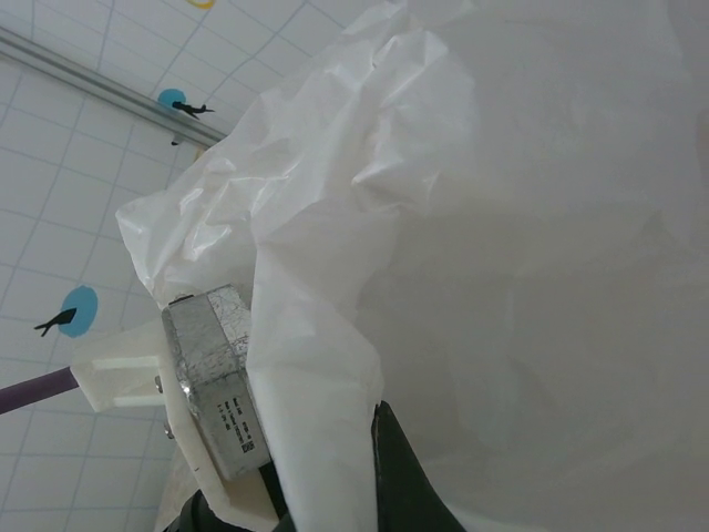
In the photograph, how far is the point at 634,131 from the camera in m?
0.241

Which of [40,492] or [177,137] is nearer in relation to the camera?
[40,492]

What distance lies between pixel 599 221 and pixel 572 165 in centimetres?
3.3

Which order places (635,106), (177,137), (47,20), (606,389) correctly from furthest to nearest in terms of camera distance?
(177,137)
(47,20)
(635,106)
(606,389)

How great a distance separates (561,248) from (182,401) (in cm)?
20.2

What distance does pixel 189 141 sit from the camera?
826mm

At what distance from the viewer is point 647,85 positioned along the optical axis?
248 millimetres

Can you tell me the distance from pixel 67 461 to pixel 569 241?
30.87 inches

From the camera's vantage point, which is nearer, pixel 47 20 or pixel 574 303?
pixel 574 303

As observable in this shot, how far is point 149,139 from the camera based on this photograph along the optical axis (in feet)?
2.586

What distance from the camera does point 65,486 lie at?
2.184 ft

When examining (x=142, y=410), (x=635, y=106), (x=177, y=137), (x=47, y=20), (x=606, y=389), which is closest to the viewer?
(x=606, y=389)

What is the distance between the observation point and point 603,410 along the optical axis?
21.8 cm

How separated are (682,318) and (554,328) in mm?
63

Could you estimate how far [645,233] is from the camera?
23.4 cm

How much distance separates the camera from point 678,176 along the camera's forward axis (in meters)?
0.237

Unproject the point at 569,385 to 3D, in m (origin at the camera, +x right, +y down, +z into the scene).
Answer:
(0.109, 0.061, 0.222)

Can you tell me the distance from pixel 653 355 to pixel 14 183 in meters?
0.832

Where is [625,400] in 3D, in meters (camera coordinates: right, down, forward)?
(0.136, 0.068, 0.218)

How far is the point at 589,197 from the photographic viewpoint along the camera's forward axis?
231mm

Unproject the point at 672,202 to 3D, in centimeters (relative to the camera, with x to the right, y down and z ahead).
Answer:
(17.2, -3.5, 23.5)

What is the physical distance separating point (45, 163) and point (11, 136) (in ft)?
0.183
